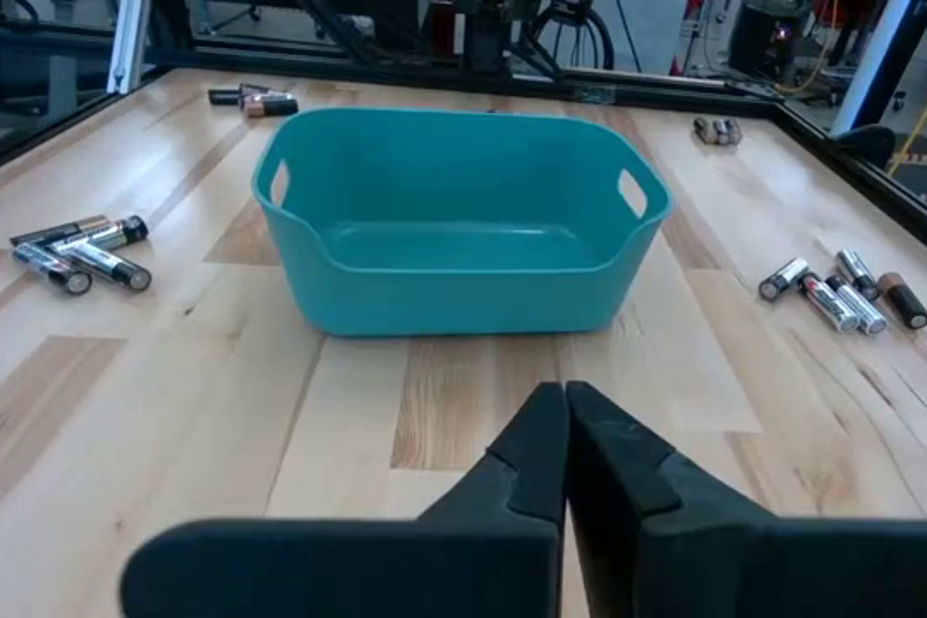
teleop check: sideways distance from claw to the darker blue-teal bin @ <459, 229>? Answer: Left 0.042 meters.
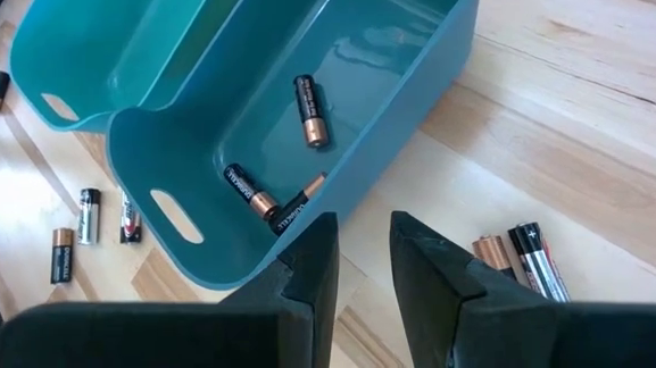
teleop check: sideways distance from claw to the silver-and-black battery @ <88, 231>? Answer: Left 0.217 meters.
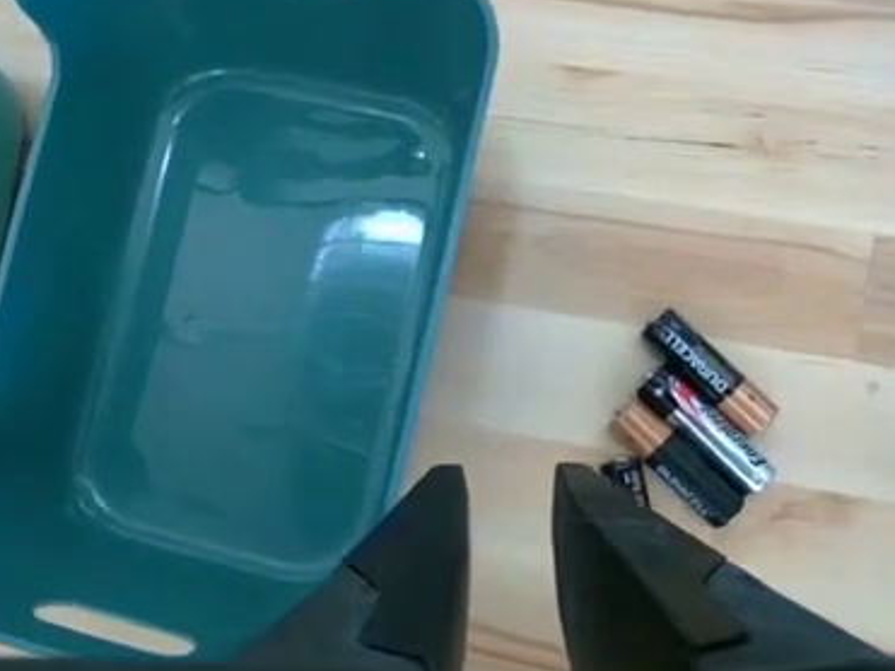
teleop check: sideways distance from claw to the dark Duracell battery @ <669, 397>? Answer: Right 0.068 meters.
